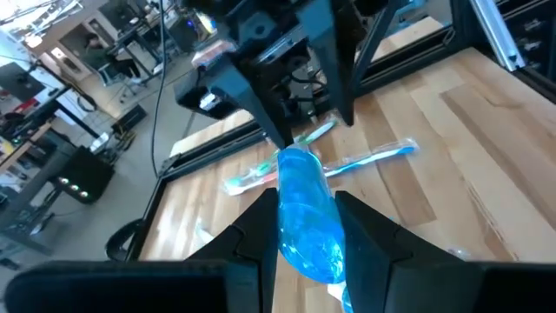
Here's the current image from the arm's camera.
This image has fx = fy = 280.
Query: Length of the straight line joining the surface at [95, 198] and the tube near [305, 216]?
Result: 11.2 ft
Query: Length of the straight line joining the surface at [228, 81] and the surface at [43, 131]?
Result: 12.2 ft
Query: Length of the straight line joining the surface at [68, 220] and the surface at [69, 123]?
Result: 4.3 ft
Query: Length of the straight line joining the surface at [33, 216] and the surface at [143, 53]?
Result: 9.3 ft
Query: Report the depth difference of the surface at [43, 131] with respect to the tube near [305, 216].
Result: 9.4 ft
Query: I need to know: is the surface at [143, 53] nearer the camera than the surface at [95, 198] is? True or false?
Result: false
Query: Please report the distance between the lens and the surface at [228, 81].
Result: 0.7 ft
Query: the surface at [68, 220] vs the surface at [69, 123], which is further away
Result: the surface at [69, 123]
